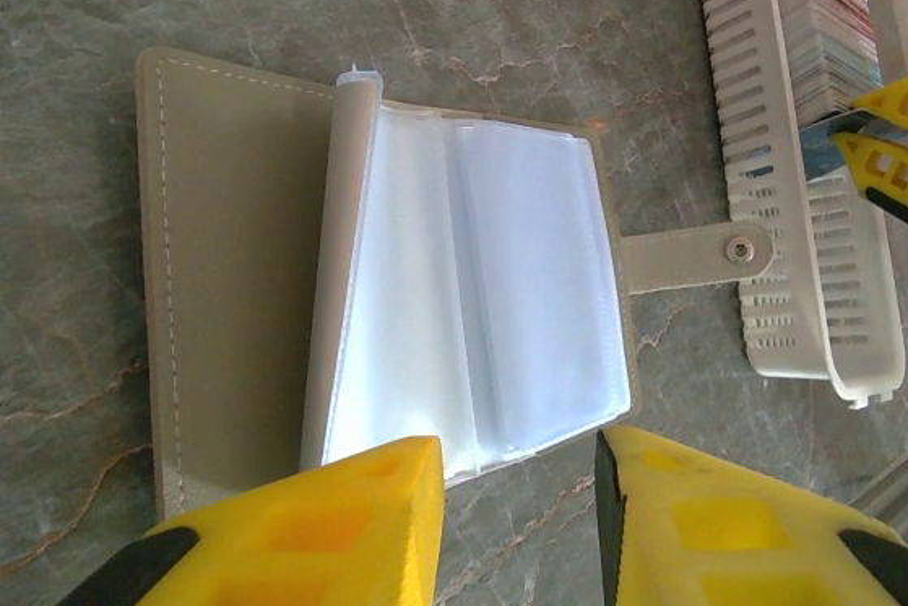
Verify: TCP axis passes within 4.4cm of the card holder seen at (473, 275). Write 1 for yes and 0 for no.

1

right of the claw: the white tray seen at (796, 257)? Write 1 for yes and 0 for no.

1

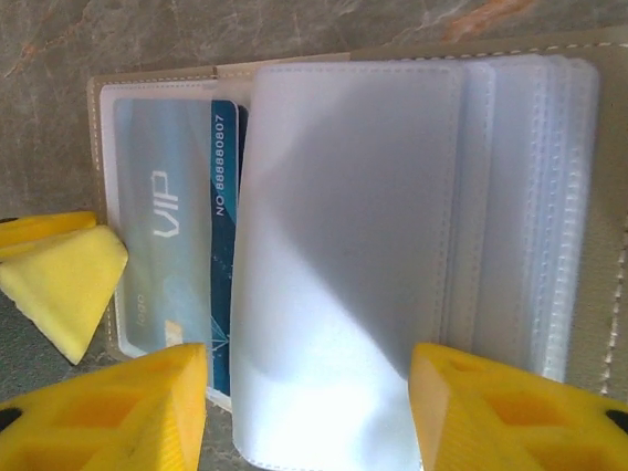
Verify: TCP axis passes within 1cm of the loose sleeve leaf seen at (339, 251). Write 1 for yes and 0 for no.

0

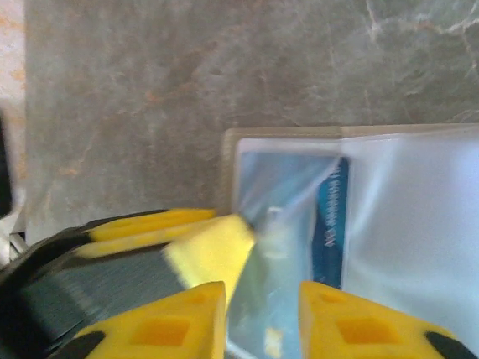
Verify: TCP axis passes within 4cm of the pale blue credit card seen at (276, 261). Write 1 for yes and 0 for no.

1

